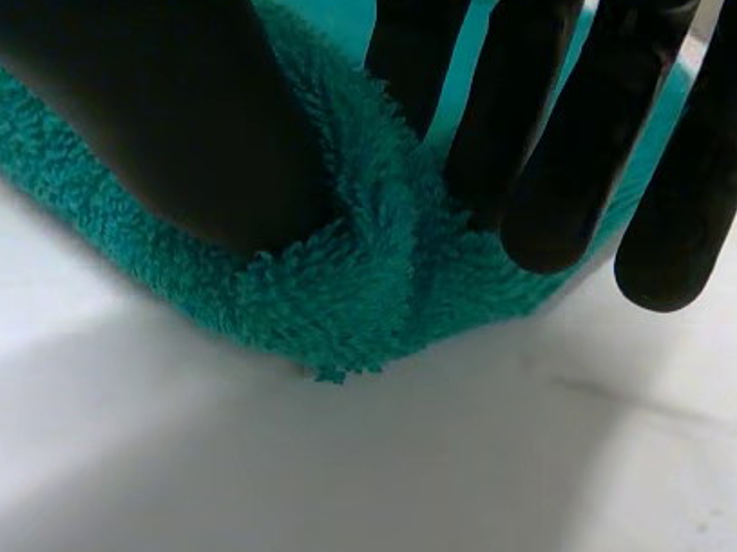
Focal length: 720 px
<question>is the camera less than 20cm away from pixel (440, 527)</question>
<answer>Yes</answer>
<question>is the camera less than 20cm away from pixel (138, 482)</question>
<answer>Yes</answer>
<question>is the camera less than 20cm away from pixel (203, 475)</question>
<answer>Yes</answer>
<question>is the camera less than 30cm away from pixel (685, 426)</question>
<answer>Yes</answer>
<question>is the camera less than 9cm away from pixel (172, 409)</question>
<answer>No</answer>
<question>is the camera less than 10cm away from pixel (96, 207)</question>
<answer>No</answer>
